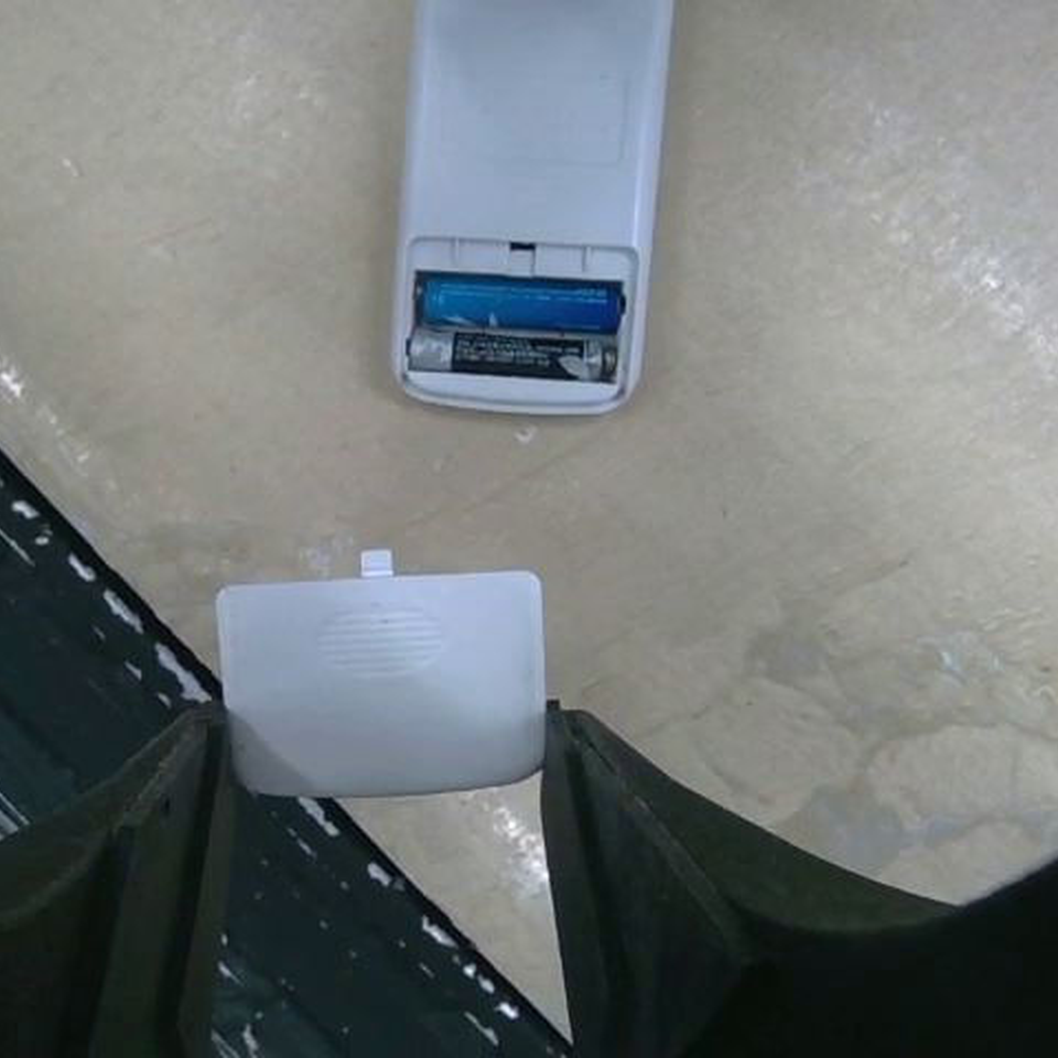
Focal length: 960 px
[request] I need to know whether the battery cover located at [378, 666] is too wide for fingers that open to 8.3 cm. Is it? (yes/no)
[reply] no
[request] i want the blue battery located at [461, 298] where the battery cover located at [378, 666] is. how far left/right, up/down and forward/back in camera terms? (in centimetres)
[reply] 1.6 left, then 7.1 down, then 6.5 back
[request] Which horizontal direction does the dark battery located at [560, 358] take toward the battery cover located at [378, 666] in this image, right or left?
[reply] left
